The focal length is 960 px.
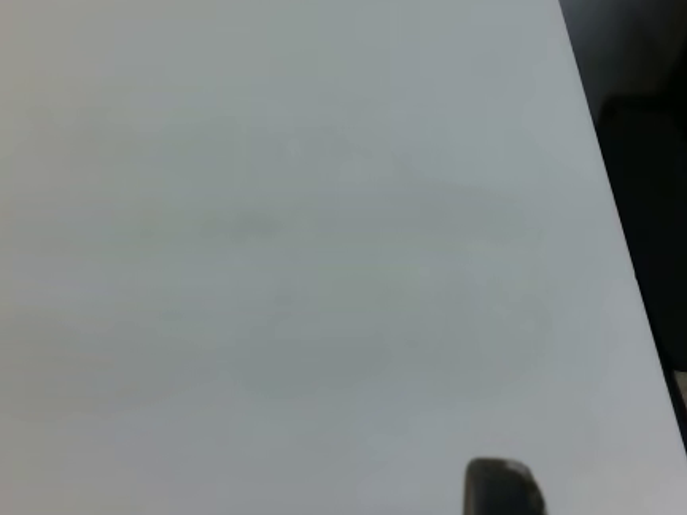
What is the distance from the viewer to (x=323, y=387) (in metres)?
0.490

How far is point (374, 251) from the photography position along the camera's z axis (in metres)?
0.531

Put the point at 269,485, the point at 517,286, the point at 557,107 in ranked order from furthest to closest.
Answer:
the point at 557,107 → the point at 517,286 → the point at 269,485

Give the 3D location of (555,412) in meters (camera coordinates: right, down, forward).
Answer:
(0.107, 0.078, 0.493)

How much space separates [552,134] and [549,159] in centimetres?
1.9

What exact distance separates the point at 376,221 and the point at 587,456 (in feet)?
0.547

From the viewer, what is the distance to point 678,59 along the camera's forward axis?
0.818m

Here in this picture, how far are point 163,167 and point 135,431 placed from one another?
0.158 metres

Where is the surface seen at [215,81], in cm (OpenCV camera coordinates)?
(-7.7, -10.6, 58.3)

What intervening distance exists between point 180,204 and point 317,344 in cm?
11.3

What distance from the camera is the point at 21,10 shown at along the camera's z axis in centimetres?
59.9

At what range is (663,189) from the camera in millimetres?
762

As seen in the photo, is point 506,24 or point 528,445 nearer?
point 528,445

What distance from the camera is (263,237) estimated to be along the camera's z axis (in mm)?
531

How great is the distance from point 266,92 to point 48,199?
143 mm

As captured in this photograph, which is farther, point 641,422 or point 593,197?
point 593,197

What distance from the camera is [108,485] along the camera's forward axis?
45.6 centimetres

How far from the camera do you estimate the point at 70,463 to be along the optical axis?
46.0 centimetres

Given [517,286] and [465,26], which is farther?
[465,26]

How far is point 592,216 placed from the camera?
0.554 metres

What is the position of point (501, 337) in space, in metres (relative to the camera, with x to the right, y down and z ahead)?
(0.083, 0.042, 0.512)

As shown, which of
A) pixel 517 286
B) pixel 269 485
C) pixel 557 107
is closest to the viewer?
pixel 269 485

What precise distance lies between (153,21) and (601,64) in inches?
25.19
